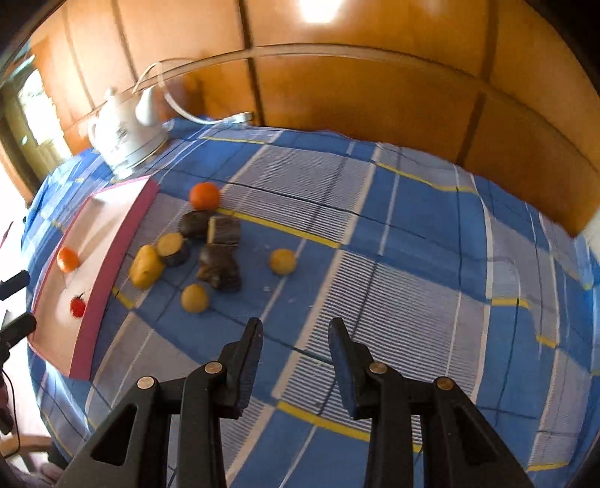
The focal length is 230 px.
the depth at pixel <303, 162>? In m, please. 0.31 m
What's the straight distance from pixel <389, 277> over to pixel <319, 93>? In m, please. 0.33 m
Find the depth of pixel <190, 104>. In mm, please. 412 mm
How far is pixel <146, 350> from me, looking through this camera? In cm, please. 18 cm
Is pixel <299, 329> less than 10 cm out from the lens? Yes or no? No
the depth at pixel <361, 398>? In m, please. 0.07 m
